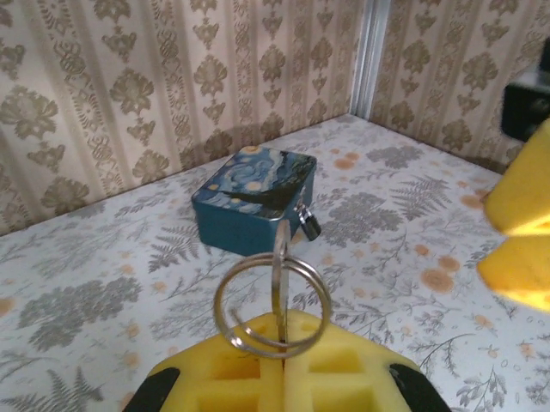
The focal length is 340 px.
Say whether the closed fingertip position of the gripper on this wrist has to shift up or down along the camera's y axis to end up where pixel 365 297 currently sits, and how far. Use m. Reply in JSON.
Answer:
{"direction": "down", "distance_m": 0.077}

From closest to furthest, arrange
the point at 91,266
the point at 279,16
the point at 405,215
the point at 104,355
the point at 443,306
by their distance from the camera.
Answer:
the point at 104,355 < the point at 443,306 < the point at 91,266 < the point at 405,215 < the point at 279,16

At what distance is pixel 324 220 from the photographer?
1.729 ft

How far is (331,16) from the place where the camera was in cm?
70.9

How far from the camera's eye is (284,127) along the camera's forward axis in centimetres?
77.4

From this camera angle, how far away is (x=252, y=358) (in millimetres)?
73

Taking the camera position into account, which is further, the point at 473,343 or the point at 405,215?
the point at 405,215

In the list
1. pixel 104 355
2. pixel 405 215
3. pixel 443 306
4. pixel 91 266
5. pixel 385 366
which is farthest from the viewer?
pixel 405 215

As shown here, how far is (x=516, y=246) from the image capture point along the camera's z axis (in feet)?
0.530

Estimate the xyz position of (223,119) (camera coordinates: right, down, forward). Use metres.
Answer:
(-0.106, -0.170, 0.655)

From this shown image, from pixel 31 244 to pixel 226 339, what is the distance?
522mm

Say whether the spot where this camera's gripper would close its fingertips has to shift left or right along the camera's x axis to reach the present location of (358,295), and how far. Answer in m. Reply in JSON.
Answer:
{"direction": "right", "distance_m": 0.097}

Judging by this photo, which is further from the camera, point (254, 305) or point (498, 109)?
point (498, 109)

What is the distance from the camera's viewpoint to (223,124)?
65.9cm

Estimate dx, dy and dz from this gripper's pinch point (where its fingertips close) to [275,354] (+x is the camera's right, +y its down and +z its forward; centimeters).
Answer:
(-0.2, -0.4, -2.6)

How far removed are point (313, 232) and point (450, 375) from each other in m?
0.235

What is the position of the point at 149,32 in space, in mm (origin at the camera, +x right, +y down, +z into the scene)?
(-192, -262, 498)

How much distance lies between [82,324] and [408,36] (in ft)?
2.655

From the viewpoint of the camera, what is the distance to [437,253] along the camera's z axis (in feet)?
1.544

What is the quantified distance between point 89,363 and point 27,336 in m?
0.085

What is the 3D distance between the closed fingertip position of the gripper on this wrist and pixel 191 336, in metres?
0.306

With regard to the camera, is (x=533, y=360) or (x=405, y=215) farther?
(x=405, y=215)

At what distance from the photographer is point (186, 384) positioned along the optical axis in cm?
5.9

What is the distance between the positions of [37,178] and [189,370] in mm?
549

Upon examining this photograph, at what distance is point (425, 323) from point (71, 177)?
0.542 m

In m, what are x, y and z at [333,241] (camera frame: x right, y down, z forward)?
(0.080, 0.051, 0.489)

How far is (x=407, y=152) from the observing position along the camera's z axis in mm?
716
